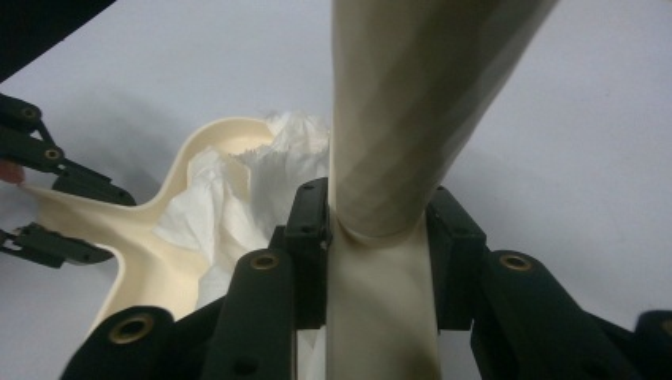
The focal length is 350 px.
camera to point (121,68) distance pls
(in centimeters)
About 31.5 cm
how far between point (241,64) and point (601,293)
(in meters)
About 0.288 m
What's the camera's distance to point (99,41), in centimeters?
About 34.5 cm
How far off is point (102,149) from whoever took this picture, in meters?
About 0.266 m
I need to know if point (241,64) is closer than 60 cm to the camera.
Yes
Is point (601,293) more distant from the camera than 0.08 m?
Yes
